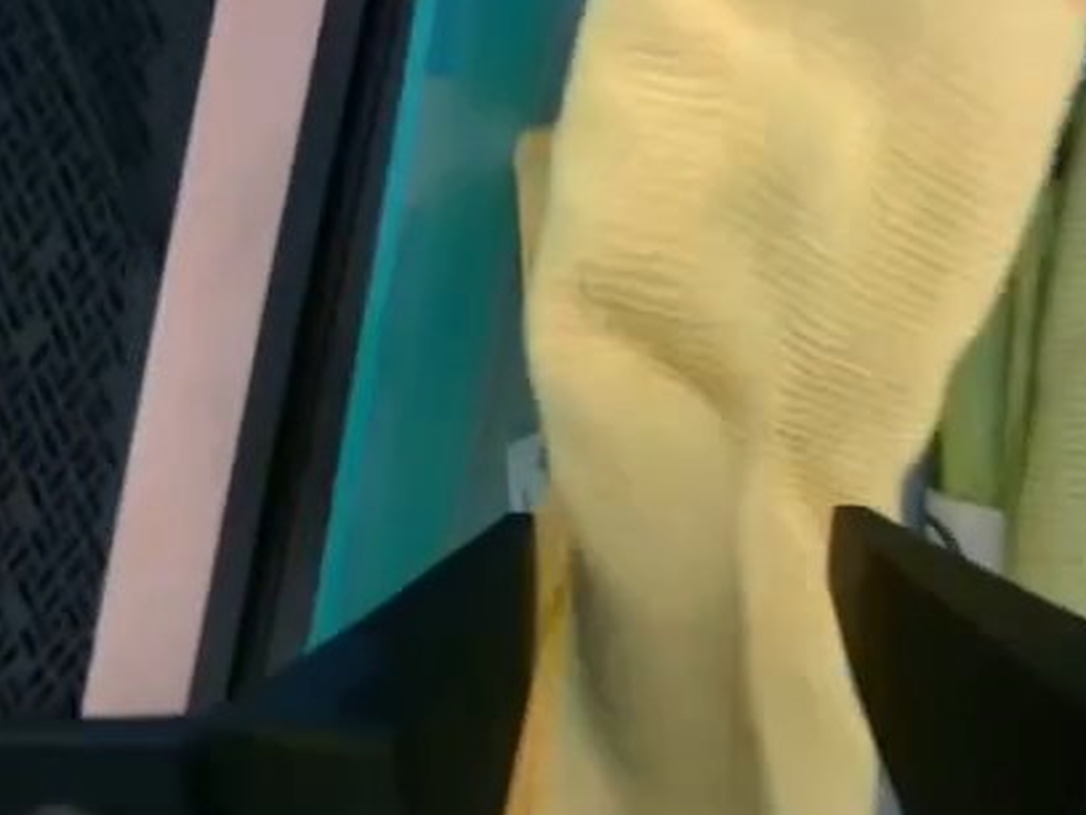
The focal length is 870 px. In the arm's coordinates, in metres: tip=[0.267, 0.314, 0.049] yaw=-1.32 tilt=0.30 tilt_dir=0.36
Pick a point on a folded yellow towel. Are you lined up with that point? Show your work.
Folded yellow towel: pixel (767, 390)
Spot straight below the gripper: (679, 541)
Error right in the image: about 0.012 m
Error up in the image: about 0.020 m
Image right, in the arm's axes = (cos(yaw), sin(yaw)) = (cos(-1.32), sin(-1.32)) = (0.248, -0.969)
Image up, in the arm's axes = (-sin(yaw), cos(yaw)) = (0.969, 0.248)
Move = error right * image right + error up * image up = 0.012 * (0.248, -0.969) + 0.020 * (0.969, 0.248) = (0.022, -0.007) m
Goal = tip + move = (0.267, 0.314) + (0.022, -0.007) = (0.289, 0.307) m
Length of the move = sqrt(0.022^2 + (-0.007)^2) = 0.023 m
Lined up (within 0.02 m)? 0.023 >= 0.02, so no
